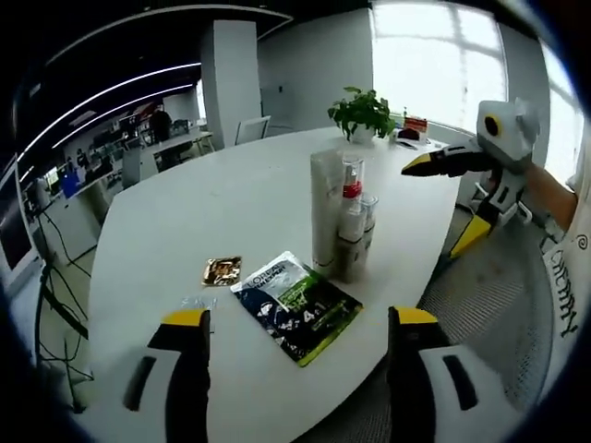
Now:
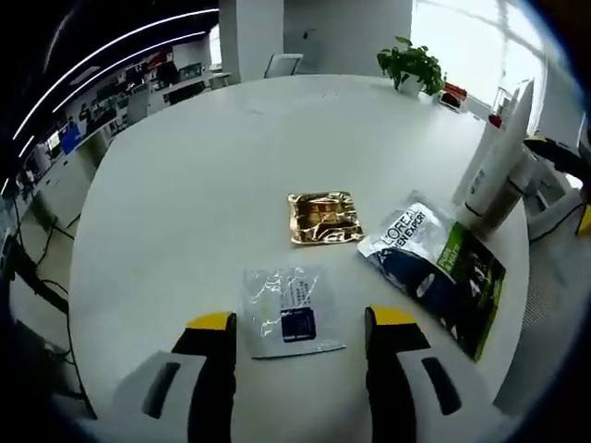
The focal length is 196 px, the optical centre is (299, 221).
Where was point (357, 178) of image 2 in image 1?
[251, 246]
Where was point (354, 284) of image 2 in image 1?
[224, 306]
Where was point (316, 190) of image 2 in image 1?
[225, 256]
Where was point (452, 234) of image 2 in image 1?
[302, 280]
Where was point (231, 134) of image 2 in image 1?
[190, 214]
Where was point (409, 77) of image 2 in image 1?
[357, 126]
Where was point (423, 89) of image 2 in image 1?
[375, 134]
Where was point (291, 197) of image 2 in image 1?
[209, 261]
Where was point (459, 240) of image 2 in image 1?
[307, 284]
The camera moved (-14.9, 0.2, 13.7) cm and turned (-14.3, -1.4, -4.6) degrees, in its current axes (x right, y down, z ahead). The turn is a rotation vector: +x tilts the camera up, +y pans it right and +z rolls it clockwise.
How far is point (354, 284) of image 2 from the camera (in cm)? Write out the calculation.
Match in image 1: (224, 306)
Lens distortion: too large to triangulate
Estimated depth ≈ 13.5 cm
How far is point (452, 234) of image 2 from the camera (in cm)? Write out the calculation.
Match in image 1: (302, 280)
Lens distortion: too large to triangulate
Estimated depth ≈ 15.6 cm
